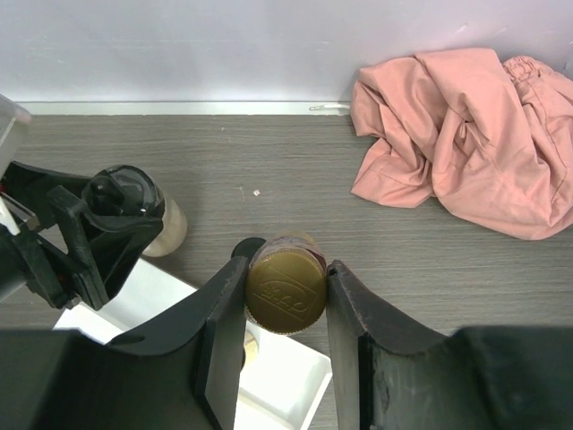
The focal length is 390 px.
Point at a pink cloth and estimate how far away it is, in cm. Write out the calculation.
Pixel: (501, 141)
Edge pixels: (473, 221), (512, 59)
Apparent size = sqrt((512 - 473)^2 + (221 - 59)^2) = 167 px
Actual size ≈ 17.8 cm
Distance from the camera = focal length * actual size / apparent size = 390 * 17.8 / 167 = 41.6 cm
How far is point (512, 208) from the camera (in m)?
0.390
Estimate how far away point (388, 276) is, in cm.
44.5
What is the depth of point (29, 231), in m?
0.208
